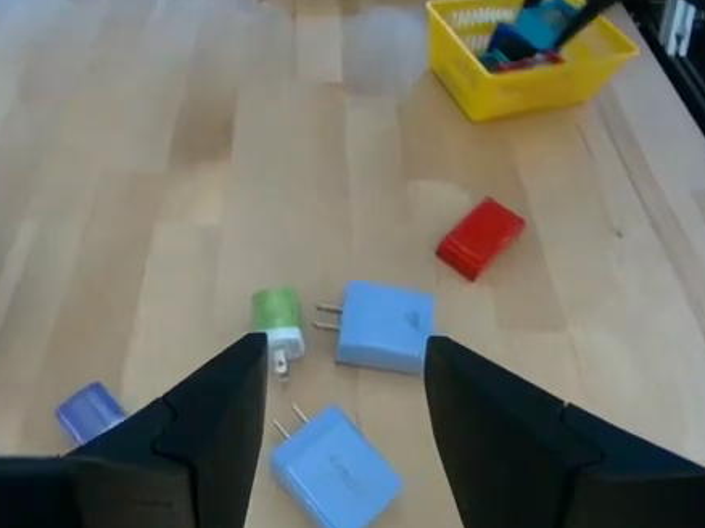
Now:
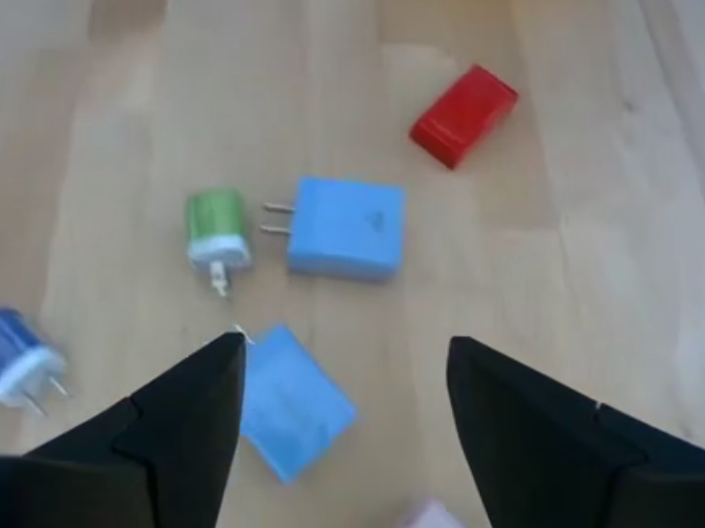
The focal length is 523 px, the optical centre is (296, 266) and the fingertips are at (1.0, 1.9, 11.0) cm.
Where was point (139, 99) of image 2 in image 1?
[210, 214]
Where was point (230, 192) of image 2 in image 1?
[290, 291]
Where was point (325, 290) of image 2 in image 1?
[368, 379]
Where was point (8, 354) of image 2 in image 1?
[98, 422]
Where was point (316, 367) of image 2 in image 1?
[365, 443]
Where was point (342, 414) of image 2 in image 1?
[390, 484]
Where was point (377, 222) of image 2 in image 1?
[413, 320]
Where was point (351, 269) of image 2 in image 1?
[391, 360]
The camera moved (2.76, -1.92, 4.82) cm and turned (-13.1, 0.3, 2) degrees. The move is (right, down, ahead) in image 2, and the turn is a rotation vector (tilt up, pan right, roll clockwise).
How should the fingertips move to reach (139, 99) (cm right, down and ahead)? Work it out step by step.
Match in image 1: (210, 214)
Lens distortion: small
With the camera's turn undone = (210, 214) rotated by (13.1, -0.3, -2) degrees = (199, 91)
Disparity in x = 199 − 139 = 60 px
Pixels from centre = 199 − 296 = -97 px
Depth = (focal length × move right − pixels from centre × move ahead) ÷ disparity = (523 × 2.76 − (-97) × 4.82) ÷ 60 = (1443.48 − (-467.54)) ÷ 60 = 1911.02 ÷ 60 = 31.9 cm
Right of the camera = (x − centre x) × depth ÷ focal length = (139 − 296) × 31.9 ÷ 523 = -9.6 cm
Down from the camera = (y − centre y) × depth ÷ focal length = (99 − 266) × 31.9 ÷ 523 = -10.2 cm
Offset = (right, down, depth) − fingertips = (-9.6, -10.2, 31.9) − (1.0, 1.9, 11.0) = (-10.6, -12.1, 20.9) cm
Between the fingers? no
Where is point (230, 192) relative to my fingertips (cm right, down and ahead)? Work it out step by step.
Match in image 1: (290, 291)
Lens distortion: small
With the camera's turn undone = (290, 291) rotated by (13.1, -0.3, -2) degrees = (286, 171)
Disparity in x = 286 − 230 = 56 px
Pixels from centre = 286 − 296 = -10 px
Depth = (focal length × move right − pixels from centre × move ahead) ÷ disparity = (523 × 2.76 − (-10) × 4.82) ÷ 56 = (1443.48 − (-48.2)) ÷ 56 = 1491.68 ÷ 56 = 26.6 cm
Right of the camera = (x − centre x) × depth ÷ focal length = (230 − 296) × 26.6 ÷ 523 = -3.4 cm
Down from the camera = (y − centre y) × depth ÷ focal length = (192 − 266) × 26.6 ÷ 523 = -3.8 cm
Offset = (right, down, depth) − fingertips = (-3.4, -3.8, 26.6) − (1.0, 1.9, 11.0) = (-4.4, -5.7, 15.6) cm
Between the fingers? no
